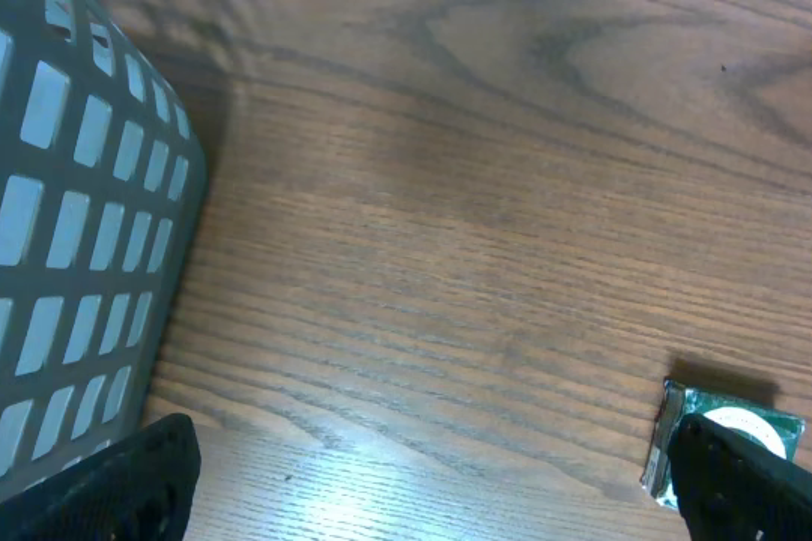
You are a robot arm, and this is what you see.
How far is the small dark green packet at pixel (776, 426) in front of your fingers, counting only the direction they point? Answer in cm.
11.7 centimeters.
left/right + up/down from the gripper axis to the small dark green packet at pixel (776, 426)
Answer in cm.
17.7 centimeters right, 10.8 centimeters down.
